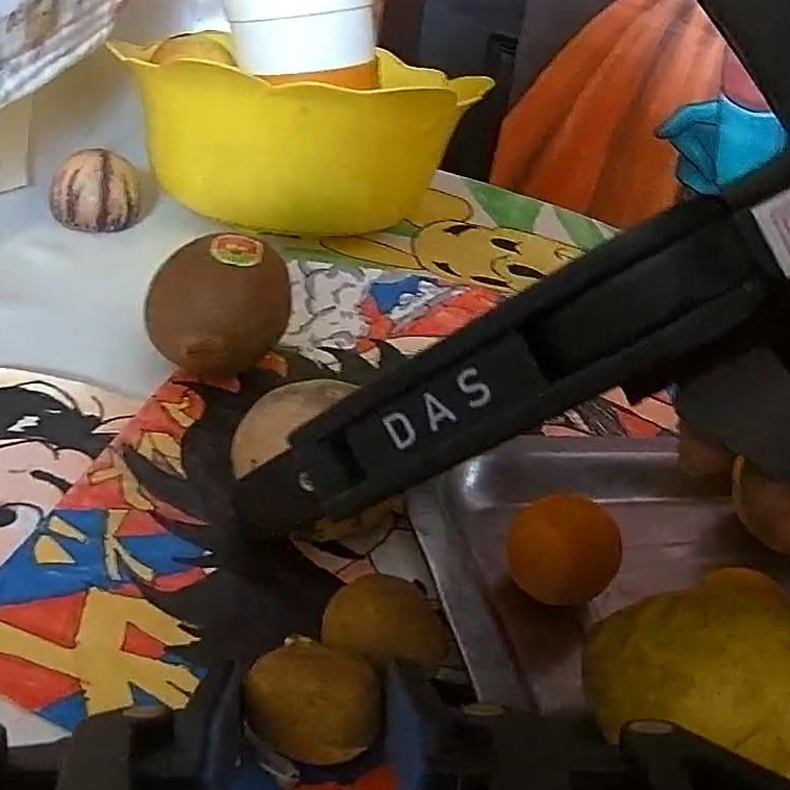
Operator: Moving the big yellow fruit at (708, 660) away from the photo's centre by pushing: which side is the pusher on, right or left?
Robot: left
Operator: Which way should the yellow bowl at (250, 151) slide to get farther from the centre of the photo, left or right?
Robot: left
Operator: Suppose a sound pulse were emitted from the camera. Which would it hit sooner, the kiwi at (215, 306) or the small brown fruit at (377, 617)?
Robot: the small brown fruit
Operator: If a waterline drawn on the image rose steadily from its bottom edge, which of the kiwi or the small brown fruit at (377, 617) would it reach first?
Robot: the small brown fruit
Operator: Splitting the image down the middle and listing items per half, on which half's list, left or right, does the kiwi not appear?
Robot: right
Operator: To line the kiwi up vertically with the big yellow fruit at (708, 660) in the picture, must the kiwi slide to the right?
Robot: yes
